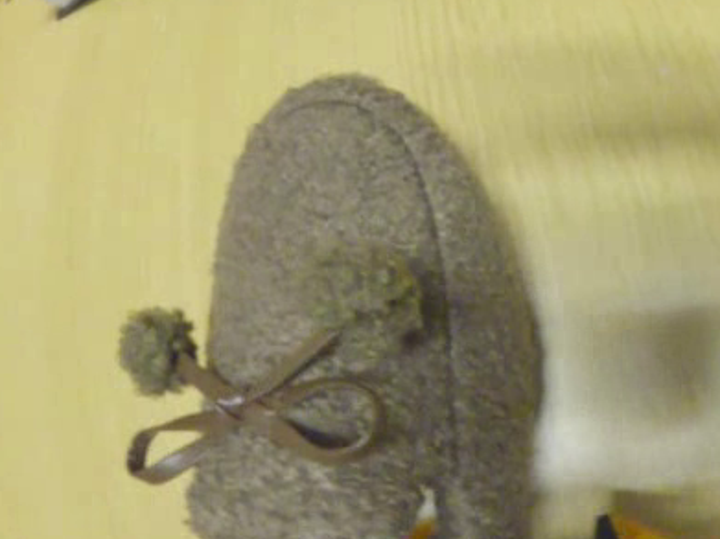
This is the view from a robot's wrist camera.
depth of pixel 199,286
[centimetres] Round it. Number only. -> 21
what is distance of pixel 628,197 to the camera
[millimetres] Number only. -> 161
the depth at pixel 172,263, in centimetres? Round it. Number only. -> 22
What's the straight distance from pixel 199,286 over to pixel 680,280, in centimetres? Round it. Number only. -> 16
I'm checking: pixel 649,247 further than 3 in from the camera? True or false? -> True.
